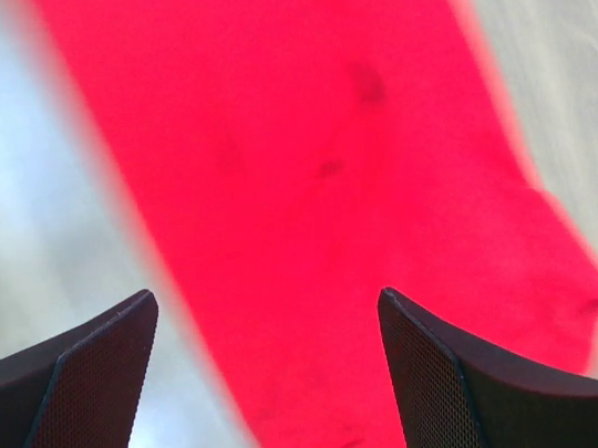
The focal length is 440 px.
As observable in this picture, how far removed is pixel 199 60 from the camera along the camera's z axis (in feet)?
0.892

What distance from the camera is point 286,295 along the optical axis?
282mm

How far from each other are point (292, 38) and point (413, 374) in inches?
9.43

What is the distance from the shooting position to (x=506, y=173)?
0.313 meters

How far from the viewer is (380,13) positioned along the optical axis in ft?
0.958

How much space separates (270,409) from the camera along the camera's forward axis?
0.280 m

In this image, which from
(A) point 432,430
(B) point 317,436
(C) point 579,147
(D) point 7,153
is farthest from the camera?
(C) point 579,147

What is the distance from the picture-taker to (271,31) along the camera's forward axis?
28.3 centimetres

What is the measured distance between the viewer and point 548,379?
7.3 centimetres

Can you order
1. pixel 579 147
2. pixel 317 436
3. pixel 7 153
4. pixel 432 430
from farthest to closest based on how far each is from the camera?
pixel 579 147 → pixel 317 436 → pixel 7 153 → pixel 432 430

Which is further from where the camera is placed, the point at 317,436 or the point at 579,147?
the point at 579,147

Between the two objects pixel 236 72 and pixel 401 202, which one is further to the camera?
pixel 401 202

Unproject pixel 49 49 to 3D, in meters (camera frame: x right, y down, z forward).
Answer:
(-0.150, -0.105, 0.258)

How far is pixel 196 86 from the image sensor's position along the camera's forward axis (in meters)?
0.271

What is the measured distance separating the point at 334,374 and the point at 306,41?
8.69 inches

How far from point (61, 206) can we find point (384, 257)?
0.211m

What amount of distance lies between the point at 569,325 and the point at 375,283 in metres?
0.149

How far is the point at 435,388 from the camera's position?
9.5 centimetres

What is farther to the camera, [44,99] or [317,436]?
[317,436]

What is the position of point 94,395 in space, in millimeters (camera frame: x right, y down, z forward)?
(-48, 40, 97)

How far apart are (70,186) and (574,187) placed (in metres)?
0.357

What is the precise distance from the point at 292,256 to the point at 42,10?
210 mm

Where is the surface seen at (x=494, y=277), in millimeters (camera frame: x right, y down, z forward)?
(139, 38, 312)
